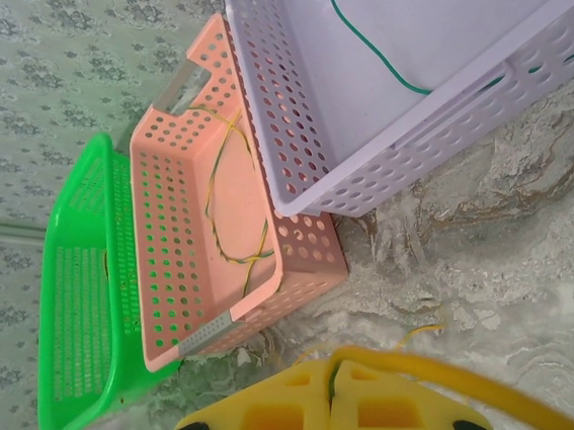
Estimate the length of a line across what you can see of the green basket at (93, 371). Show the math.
Physical size ~ 31.5 cm
Opposite edges: (107, 412), (112, 150)
Size in pixels = sqrt((112 - 107)**2 + (412 - 150)**2) = 262 px
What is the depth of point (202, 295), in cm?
44.0
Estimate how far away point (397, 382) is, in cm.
7.7
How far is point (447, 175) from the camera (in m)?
0.279
